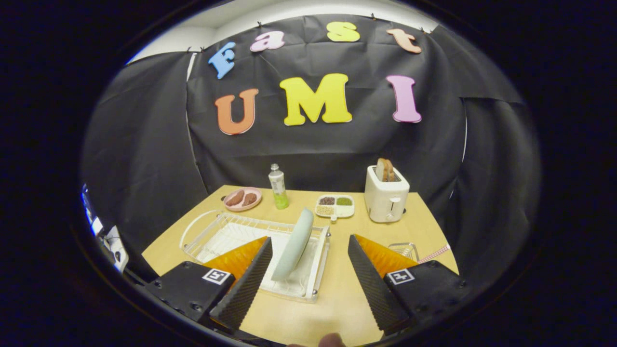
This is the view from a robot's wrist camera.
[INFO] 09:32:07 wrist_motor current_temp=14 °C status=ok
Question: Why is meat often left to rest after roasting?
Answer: Resting lets the juices settle back through the meat so that it stays moist when cut.

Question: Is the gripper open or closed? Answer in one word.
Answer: Open

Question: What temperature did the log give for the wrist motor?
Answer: The log gave a wrist motor temperature of 14 °C.

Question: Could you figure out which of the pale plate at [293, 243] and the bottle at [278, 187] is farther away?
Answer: The bottle

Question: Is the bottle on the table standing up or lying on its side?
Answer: The bottle is standing upright.

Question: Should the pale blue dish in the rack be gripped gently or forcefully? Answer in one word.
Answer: Gently

